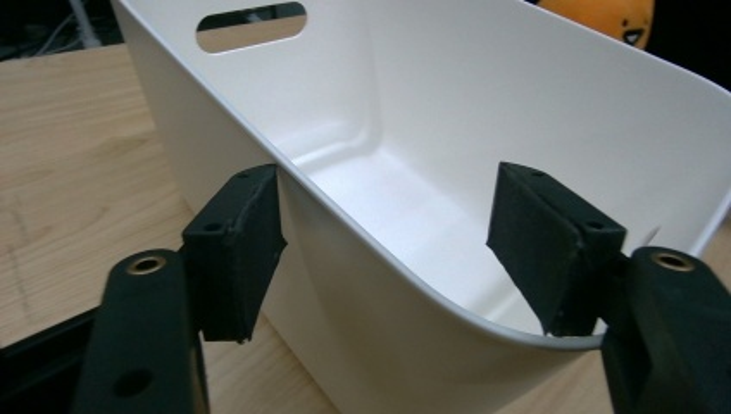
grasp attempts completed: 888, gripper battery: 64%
Could you tell me how far apart the bin wall at (361, 328) and the spot at (354, 378) really are? 4.1 centimeters
distance camera the bin wall at (361, 328) 10.7 centimeters
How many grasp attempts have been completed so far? 888 grasp attempts have been completed.
How far would I have to move to get from the spot at (23, 130) to the spot at (343, 352) in a straight line? 33.1 centimeters
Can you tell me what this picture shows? A black two-fingered gripper is positioned over the edge of an empty-looking white plastic bin on a wooden surface.
What depth does the camera see the spot at (257, 118) at? 28.3 centimeters
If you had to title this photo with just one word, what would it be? Gripper
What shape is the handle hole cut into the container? It is an elongated oval with rounded ends.
